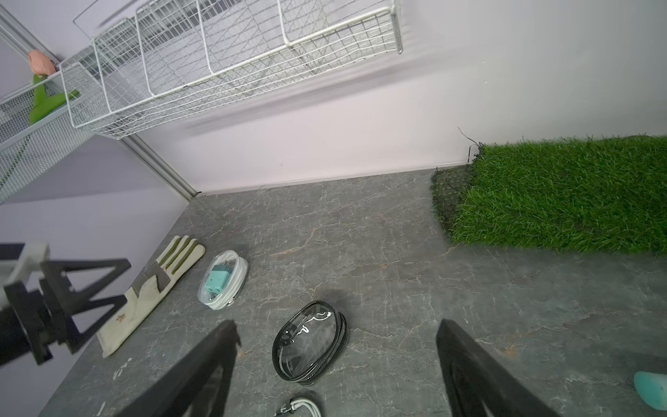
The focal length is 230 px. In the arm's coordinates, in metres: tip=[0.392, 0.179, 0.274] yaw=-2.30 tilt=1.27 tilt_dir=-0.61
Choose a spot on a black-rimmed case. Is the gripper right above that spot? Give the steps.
Black-rimmed case: at (310, 343)
Going straight down, the gripper lands at: (418, 413)
Offset right in the picture ≈ -0.139 m
Offset up in the picture ≈ 0.079 m
Picture right, in the arm's axes = (cos(yaw), sin(yaw)) = (cos(-2.30), sin(-2.30)) = (-0.666, -0.746)
Picture up, in the arm's axes = (-sin(yaw), cos(yaw)) = (0.746, -0.666)
Move = offset right * picture right + offset up * picture up = -0.139 * (-0.666, -0.746) + 0.079 * (0.746, -0.666) = (0.152, 0.051) m
Target = tip + move = (0.392, 0.179) + (0.152, 0.051) = (0.544, 0.230) m
Length of the move = sqrt(0.152^2 + 0.051^2) = 0.160 m
Lined up (within 0.02 m)? 0.160 >= 0.02, so no
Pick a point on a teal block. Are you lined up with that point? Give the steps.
Teal block: at (217, 281)
Going straight down, the gripper lands at: (418, 413)
Offset right in the picture ≈ -0.327 m
Offset up in the picture ≈ 0.188 m
Picture right, in the arm's axes = (cos(yaw), sin(yaw)) = (cos(-2.30), sin(-2.30)) = (-0.666, -0.746)
Picture up, in the arm's axes = (-sin(yaw), cos(yaw)) = (0.746, -0.666)
Move = offset right * picture right + offset up * picture up = -0.327 * (-0.666, -0.746) + 0.188 * (0.746, -0.666) = (0.358, 0.119) m
Target = tip + move = (0.392, 0.179) + (0.358, 0.119) = (0.750, 0.298) m
Length of the move = sqrt(0.358^2 + 0.119^2) = 0.377 m
Lined up (within 0.02 m)? 0.377 >= 0.02, so no
